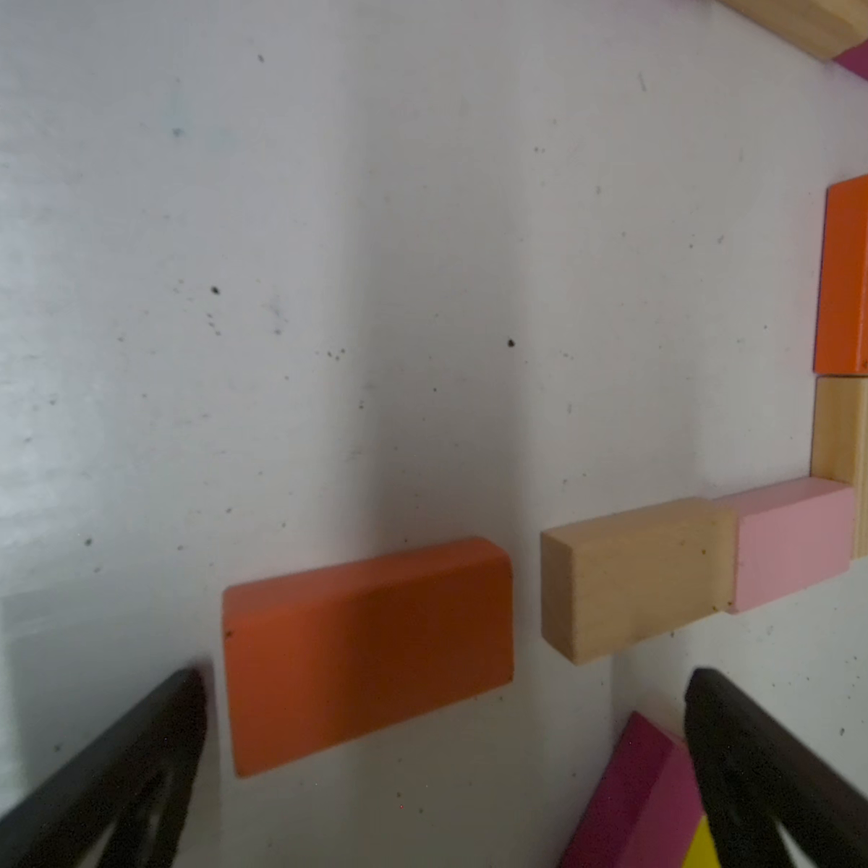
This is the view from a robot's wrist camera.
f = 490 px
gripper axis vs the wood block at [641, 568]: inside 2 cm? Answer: no
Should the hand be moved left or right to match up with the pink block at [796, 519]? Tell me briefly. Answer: Right, as far as I can tell.
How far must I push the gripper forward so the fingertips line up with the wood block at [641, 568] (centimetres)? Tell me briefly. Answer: Roughly 3.9 cm ahead of the tips.
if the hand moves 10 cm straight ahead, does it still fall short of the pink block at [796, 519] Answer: no
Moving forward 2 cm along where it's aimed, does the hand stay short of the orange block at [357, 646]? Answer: no
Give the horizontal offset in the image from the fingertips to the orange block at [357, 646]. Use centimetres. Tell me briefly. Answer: Just about 1.6 cm to the left.
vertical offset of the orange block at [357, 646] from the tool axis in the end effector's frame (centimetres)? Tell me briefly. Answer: Offset is 0.8 cm up.
